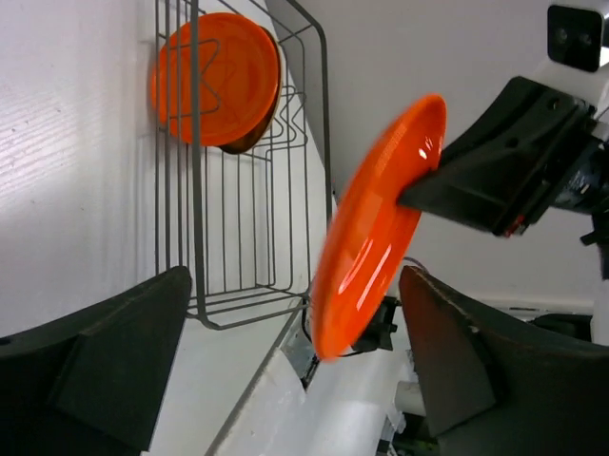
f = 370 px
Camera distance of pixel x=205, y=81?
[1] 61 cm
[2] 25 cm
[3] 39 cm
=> 3
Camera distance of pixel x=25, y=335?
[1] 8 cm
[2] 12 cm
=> 1
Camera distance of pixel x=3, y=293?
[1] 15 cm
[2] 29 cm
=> 2
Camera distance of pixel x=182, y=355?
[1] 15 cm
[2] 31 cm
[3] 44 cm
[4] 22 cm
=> 3
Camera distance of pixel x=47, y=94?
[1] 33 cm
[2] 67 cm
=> 1
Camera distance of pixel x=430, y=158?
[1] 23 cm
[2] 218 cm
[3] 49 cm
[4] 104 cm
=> 1
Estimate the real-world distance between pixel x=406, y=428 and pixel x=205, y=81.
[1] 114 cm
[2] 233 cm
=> 1
